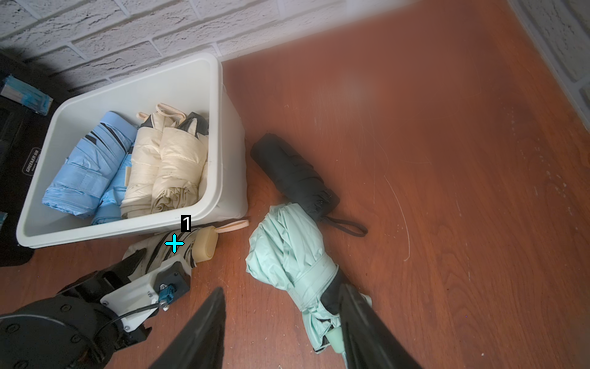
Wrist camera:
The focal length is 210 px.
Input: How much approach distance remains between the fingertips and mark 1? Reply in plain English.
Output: The approach-axis offset between the TCP and mark 1 is 0.182 m.
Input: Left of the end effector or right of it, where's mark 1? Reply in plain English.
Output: Relative to my fingers, mark 1 is on my left.
